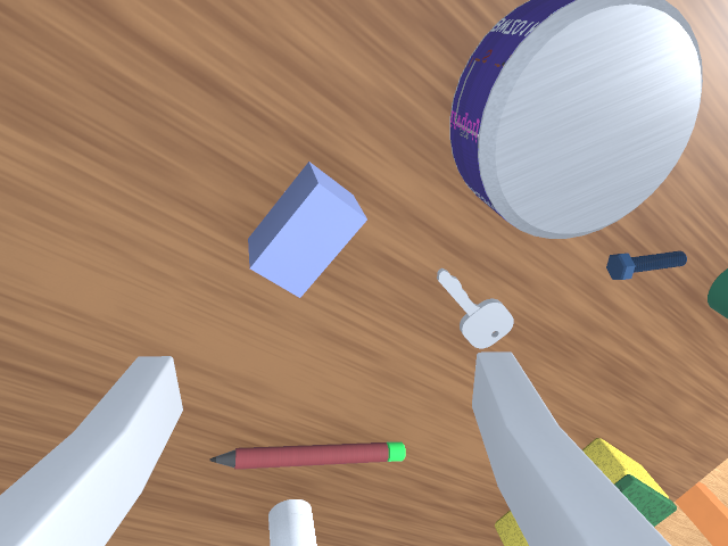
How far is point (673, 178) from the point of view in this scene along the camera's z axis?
22.9cm

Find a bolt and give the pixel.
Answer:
(642,263)

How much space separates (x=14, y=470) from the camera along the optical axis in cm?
22.6

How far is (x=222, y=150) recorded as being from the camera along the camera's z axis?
0.18 m

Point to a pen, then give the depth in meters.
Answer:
(312, 455), 0.253 meters

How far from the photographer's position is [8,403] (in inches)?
8.20

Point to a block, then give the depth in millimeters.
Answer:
[304, 231], 173 millimeters

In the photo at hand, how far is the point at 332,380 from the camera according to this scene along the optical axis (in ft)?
0.80

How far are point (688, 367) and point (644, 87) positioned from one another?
0.699ft

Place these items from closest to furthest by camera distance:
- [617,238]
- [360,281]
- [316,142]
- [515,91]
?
[515,91] < [316,142] < [360,281] < [617,238]

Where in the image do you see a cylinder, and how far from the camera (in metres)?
(291, 524), 0.266 metres

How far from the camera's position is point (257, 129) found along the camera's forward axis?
17.6 centimetres

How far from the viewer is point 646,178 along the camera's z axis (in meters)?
0.18

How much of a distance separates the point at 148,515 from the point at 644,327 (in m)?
0.29

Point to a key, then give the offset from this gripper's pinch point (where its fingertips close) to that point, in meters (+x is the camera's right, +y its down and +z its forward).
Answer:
(478,315), offset (0.066, -0.009, 0.105)

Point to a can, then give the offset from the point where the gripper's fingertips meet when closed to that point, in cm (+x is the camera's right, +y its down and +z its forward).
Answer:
[576, 112], offset (8.1, -8.3, 2.9)

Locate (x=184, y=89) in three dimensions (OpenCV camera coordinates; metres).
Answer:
(-0.060, -0.062, 0.165)

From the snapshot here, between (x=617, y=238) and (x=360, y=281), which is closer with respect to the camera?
(x=360, y=281)

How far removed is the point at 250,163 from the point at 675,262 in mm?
208

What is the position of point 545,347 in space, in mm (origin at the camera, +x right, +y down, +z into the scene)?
(98, 40, 265)

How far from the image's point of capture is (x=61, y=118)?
0.528 feet

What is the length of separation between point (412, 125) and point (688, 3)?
117 millimetres

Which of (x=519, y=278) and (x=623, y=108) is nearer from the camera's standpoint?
(x=623, y=108)
